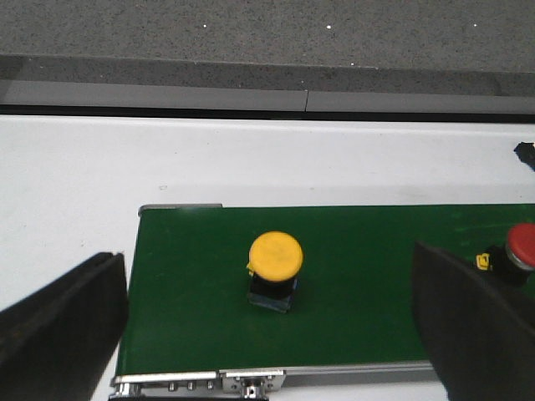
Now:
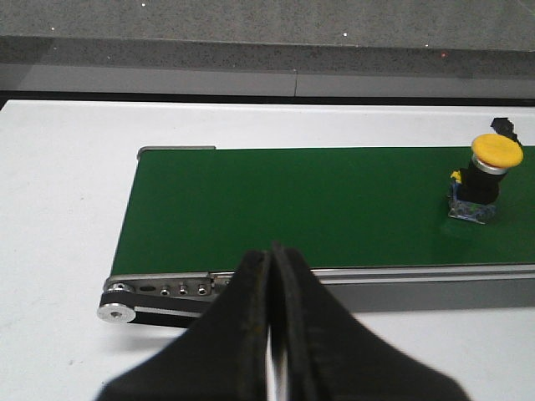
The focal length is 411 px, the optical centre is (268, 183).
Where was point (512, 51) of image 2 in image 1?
out of view
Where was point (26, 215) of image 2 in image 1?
[24, 269]
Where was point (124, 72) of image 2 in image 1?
[120, 89]
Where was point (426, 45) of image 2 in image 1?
[453, 67]
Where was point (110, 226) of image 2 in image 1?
hidden
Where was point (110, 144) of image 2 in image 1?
[108, 176]
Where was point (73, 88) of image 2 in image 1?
[65, 104]
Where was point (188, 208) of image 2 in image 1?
[193, 290]
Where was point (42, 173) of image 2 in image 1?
[37, 214]
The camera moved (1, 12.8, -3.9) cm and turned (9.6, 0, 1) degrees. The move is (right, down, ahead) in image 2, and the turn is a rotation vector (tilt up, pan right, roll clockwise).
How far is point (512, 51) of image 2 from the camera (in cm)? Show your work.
Same point in image 1: out of view, so can't triangulate
Estimated depth: about 56.3 cm
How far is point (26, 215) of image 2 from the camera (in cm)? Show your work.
Same point in image 1: (24, 269)
Lens distortion: small
With the camera's turn undone = (24, 269) rotated by (-9.6, 0, -1) degrees = (13, 349)
Parallax in y = 349 - 215 = 134 px
Pixels from centre = 349 - 183 = 166 px
Depth = (focal length * move down - pixels from centre * move ahead) / parallax = (411 * 12.8 - 166 * (-3.9)) / 134 = (5260.8 - (-647.4)) / 134 = 5908.2 / 134 = 44.1 cm
